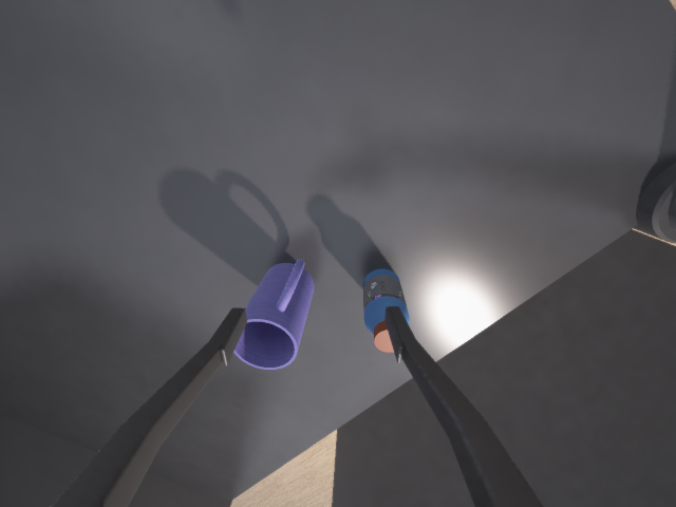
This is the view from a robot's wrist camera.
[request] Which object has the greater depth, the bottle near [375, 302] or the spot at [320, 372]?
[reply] Probably the spot at [320, 372].
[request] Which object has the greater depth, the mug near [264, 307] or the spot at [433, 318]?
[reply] Probably the spot at [433, 318].
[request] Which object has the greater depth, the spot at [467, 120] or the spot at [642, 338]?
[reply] Probably the spot at [642, 338].
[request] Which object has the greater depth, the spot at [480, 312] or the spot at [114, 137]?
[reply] Probably the spot at [480, 312].
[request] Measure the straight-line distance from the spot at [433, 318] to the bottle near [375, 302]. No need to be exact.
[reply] Close to 13 cm.
